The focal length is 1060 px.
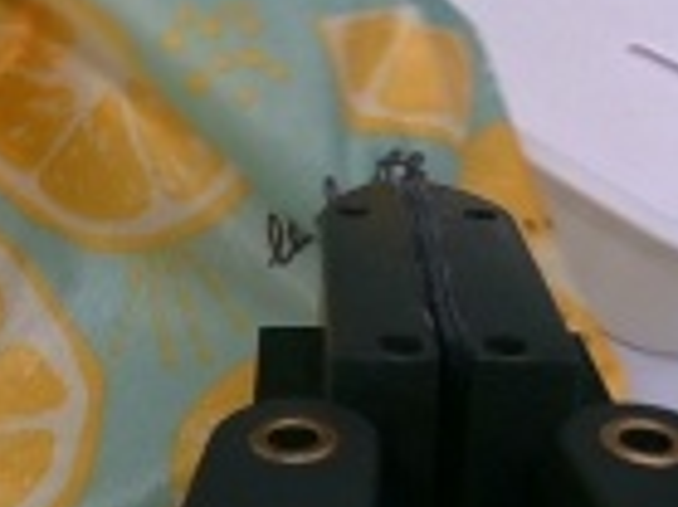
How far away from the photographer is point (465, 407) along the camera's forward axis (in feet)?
0.262

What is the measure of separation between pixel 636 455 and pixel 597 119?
0.158 metres

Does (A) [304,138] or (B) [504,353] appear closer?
(B) [504,353]

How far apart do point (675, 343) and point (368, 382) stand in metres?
0.120

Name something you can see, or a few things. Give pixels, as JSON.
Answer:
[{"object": "cloth", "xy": [21, 163]}]

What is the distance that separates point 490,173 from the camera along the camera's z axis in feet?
0.458

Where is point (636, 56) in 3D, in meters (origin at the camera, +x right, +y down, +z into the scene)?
(0.065, -0.043, 0.233)

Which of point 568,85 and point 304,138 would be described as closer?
point 304,138

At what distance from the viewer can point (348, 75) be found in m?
0.138

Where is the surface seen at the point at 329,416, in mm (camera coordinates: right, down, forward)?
(-1, 11, 75)

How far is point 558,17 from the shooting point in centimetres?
24.0

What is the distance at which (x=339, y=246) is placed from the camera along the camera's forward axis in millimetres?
95

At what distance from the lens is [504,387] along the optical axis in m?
0.080

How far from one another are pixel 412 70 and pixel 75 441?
7.2cm

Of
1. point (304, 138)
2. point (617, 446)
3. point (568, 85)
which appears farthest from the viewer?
point (568, 85)

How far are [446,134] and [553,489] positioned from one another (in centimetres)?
7.0

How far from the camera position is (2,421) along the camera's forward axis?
0.511ft

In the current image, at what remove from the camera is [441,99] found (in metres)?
0.139
